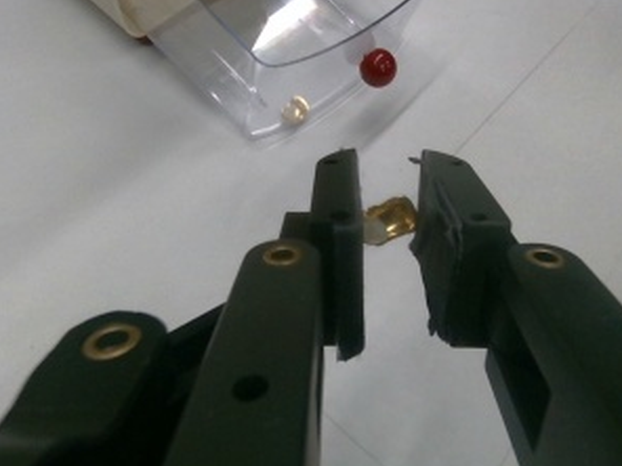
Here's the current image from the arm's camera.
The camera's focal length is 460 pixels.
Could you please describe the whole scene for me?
Two dark gripper fingers reach over a pale, smooth surface, with a small shiny golden item between their tips. Beyond them is a clear container, with a glossy red ball and a small pale, shiny bead near its edge. Part of a beige object shows at the top left.
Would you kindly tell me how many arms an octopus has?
Eight arms.
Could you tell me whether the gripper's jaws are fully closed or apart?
They are apart.
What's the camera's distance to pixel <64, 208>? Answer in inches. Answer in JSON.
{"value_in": 7.9}
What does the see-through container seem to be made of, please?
It seems to be made of clear plastic.
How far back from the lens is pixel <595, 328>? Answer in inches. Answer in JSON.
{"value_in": 2.4}
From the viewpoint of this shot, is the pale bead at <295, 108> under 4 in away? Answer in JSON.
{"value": false}
